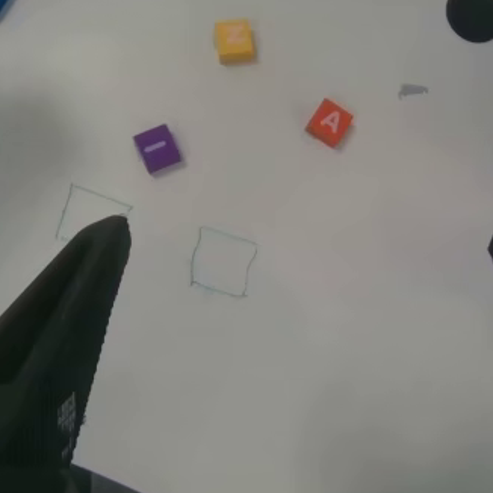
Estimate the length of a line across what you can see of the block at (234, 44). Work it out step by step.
True span ~ 3.6 cm
Edge pixels: (231, 20), (237, 63)
Span in the image = sqrt((237 - 231)**2 + (63 - 20)**2) = 43 px
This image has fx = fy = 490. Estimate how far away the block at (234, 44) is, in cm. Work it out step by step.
Distance from the camera = focal length * true span / span in the image = 490 * 3.6 / 43 = 41.0 cm
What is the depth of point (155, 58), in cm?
42.1
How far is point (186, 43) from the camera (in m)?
0.426
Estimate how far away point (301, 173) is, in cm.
42.8
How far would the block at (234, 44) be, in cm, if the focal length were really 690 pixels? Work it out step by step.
Distance from the camera = focal length * true span / span in the image = 690 * 3.6 / 43 = 57.8 cm
